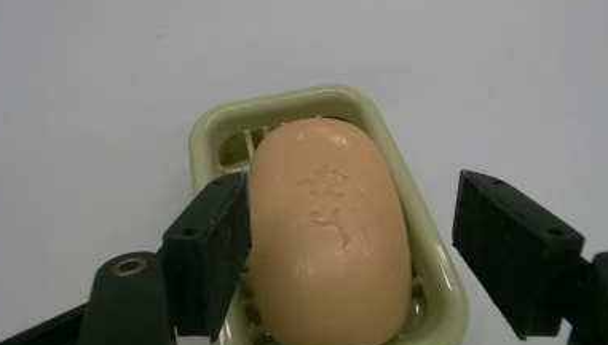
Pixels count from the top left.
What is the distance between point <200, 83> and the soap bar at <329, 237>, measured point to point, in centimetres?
Close to 14.0 cm.
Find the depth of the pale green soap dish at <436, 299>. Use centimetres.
About 11.8 cm.
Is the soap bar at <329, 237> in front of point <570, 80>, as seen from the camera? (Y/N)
Y
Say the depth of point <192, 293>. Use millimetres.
Looks like 68 mm.
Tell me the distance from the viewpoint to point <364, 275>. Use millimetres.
Point <364, 275> sits about 108 mm away.
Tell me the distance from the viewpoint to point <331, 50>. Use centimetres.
Roughly 22.2 cm.
